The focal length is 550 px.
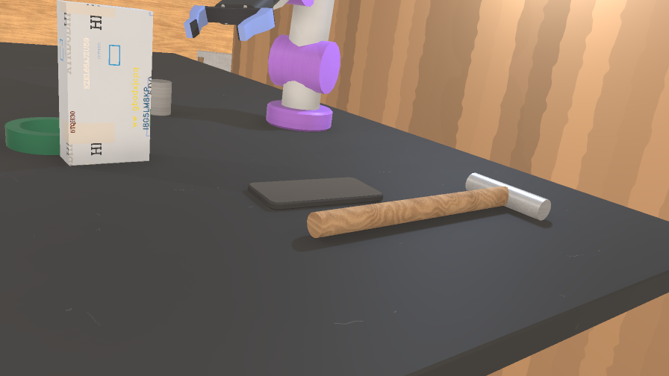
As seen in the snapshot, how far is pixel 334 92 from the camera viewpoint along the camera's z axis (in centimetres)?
165.4

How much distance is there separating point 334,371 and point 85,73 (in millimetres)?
463

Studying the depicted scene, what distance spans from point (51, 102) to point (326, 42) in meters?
0.483

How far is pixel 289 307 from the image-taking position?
0.397 metres

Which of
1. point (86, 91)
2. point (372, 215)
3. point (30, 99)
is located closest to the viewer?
point (372, 215)

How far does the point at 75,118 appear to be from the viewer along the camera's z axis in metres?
0.625

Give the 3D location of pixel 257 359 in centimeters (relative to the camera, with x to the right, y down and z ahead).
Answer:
(-4.7, 10.4, 33.4)

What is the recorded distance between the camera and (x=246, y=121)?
3.298 ft

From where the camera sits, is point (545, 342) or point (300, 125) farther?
point (300, 125)

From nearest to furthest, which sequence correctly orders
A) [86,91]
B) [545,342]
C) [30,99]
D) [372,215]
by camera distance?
1. [545,342]
2. [372,215]
3. [86,91]
4. [30,99]

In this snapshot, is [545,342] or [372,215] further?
[372,215]

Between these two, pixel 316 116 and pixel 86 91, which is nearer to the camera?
pixel 86 91

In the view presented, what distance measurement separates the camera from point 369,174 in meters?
0.763

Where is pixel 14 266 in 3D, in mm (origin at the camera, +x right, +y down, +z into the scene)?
(-233, 57, 404)

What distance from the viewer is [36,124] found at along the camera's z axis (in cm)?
72.6

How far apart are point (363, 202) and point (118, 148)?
302mm

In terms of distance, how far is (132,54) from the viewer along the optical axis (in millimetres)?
642

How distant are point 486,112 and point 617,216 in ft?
1.791

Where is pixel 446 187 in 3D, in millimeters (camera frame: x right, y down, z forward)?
(151, -1, 750)

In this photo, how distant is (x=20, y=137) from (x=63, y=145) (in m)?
0.057

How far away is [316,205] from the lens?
1.996 feet

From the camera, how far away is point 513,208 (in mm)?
685

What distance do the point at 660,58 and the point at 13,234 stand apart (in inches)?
38.54
